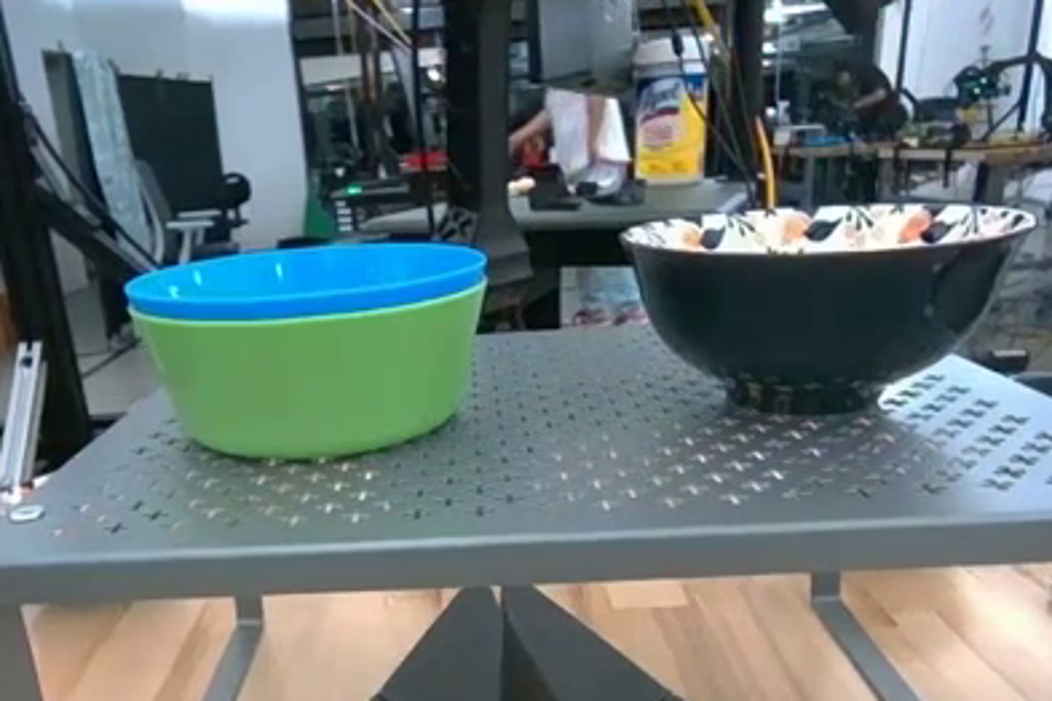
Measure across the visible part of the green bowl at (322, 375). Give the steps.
Actual span ≈ 9.3 cm
Opposite edges: (170, 391), (469, 365)
Span in the image = √((469 - 170)² + (391 - 365)²) = 300 px
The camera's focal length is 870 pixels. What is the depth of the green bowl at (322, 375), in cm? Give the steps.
Depth = focal length · actual span / span in the image = 870 · 9.3 / 300 = 27.0 cm
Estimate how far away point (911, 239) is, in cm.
29.6
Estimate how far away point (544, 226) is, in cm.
103.6
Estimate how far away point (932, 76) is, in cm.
454.1
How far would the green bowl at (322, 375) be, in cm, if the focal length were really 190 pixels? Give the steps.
Depth = focal length · actual span / span in the image = 190 · 9.3 / 300 = 5.9 cm
